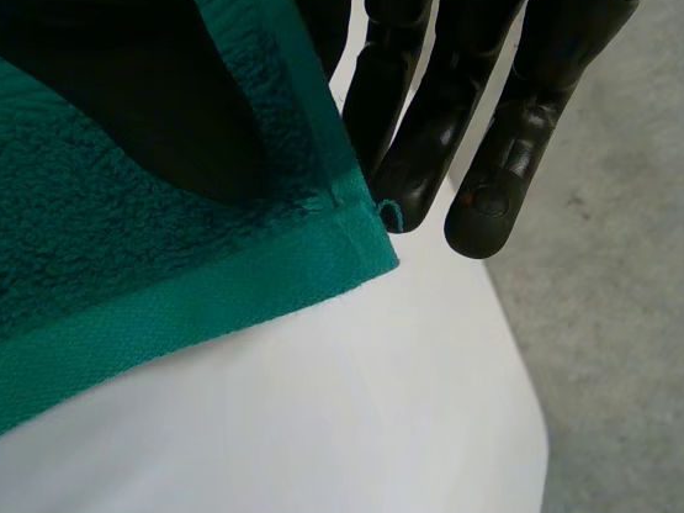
From the viewpoint of this photo, the spot at (x=667, y=347) is 47.7 cm away.
From the viewpoint of this photo, the spot at (x=648, y=310) is 47.5 cm away.
From the viewpoint of this photo, the spot at (x=605, y=88) is 44.0 cm away.
From the viewpoint of this photo, the spot at (x=537, y=270) is 51.4 cm away.
From the viewpoint of this photo, the spot at (x=571, y=128) is 46.2 cm away.
From the viewpoint of this photo, the spot at (x=528, y=302) is 52.8 cm away.
Between the spot at (x=648, y=310) and the spot at (x=528, y=302), the distance is 11.0 cm.
Relative to the camera, the spot at (x=661, y=392) sits at a depth of 49.2 cm.
